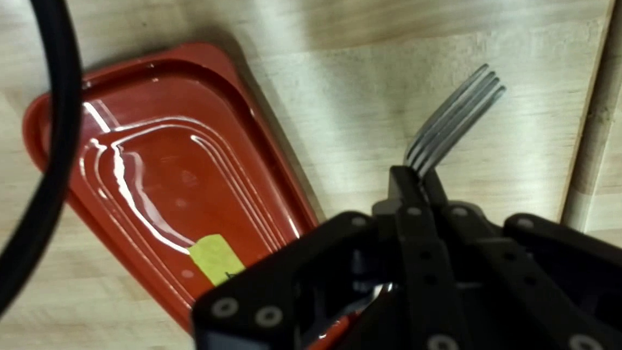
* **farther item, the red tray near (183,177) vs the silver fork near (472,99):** The red tray.
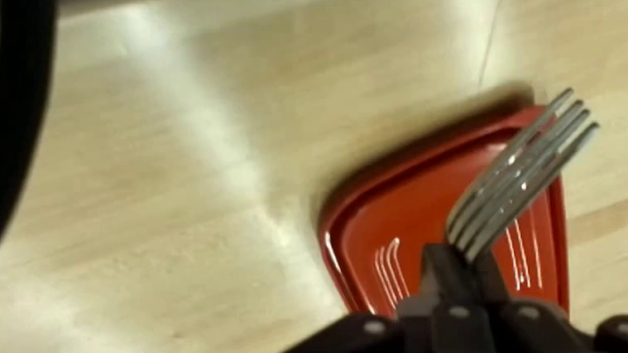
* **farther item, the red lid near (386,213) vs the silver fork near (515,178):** The red lid.
